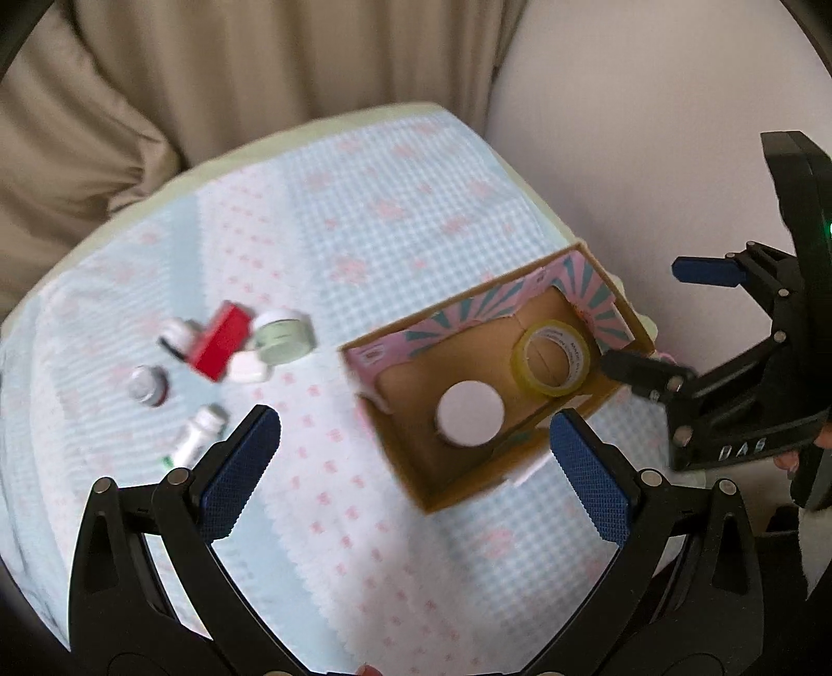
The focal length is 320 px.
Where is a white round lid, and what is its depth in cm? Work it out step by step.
Pixel: (471, 412)
Edge pixels: (456, 443), (484, 383)
Size in the image = sqrt((484 - 456)^2 + (443 - 383)^2) = 66 px
True size: about 7.1 cm
Distance from the camera = focal length * true size / size in the image = 320 * 7.1 / 66 = 34.4 cm
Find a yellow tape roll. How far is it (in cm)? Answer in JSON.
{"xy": [553, 358], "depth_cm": 40.0}
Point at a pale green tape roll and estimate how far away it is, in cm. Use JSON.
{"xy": [284, 337], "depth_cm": 36.1}
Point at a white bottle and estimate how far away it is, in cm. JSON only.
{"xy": [200, 436], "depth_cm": 32.8}
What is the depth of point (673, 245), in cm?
44.4
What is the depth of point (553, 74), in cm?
49.6
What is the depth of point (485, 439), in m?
0.315
